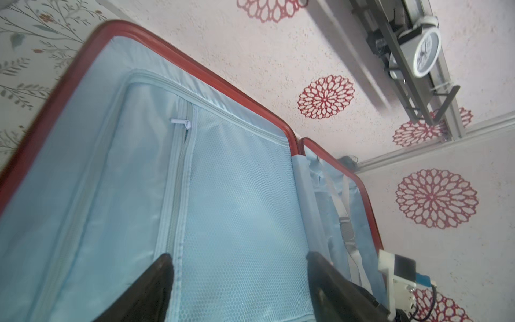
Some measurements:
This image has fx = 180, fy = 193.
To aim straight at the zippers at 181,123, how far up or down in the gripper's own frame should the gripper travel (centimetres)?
Should be 2.1 centimeters up.

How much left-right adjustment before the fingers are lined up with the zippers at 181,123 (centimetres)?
8.3 centimeters left, more or less.

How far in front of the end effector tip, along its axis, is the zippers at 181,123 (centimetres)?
16.9 centimeters forward.

